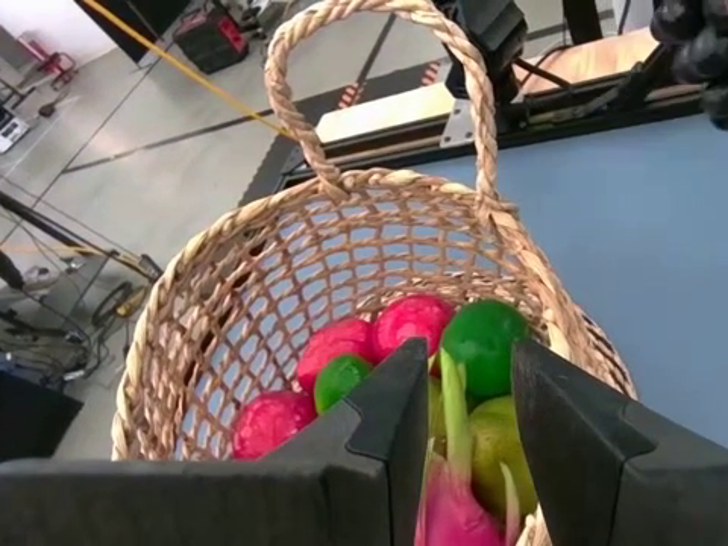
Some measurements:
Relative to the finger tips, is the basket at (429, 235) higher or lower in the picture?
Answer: higher
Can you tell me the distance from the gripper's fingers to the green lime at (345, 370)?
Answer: 0.288 meters
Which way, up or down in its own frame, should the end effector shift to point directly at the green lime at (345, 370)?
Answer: down
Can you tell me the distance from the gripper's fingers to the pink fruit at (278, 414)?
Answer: 0.331 meters
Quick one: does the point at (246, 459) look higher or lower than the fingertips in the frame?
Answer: lower
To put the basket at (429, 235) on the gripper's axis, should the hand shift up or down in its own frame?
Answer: down
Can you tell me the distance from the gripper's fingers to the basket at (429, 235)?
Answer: 0.308 meters
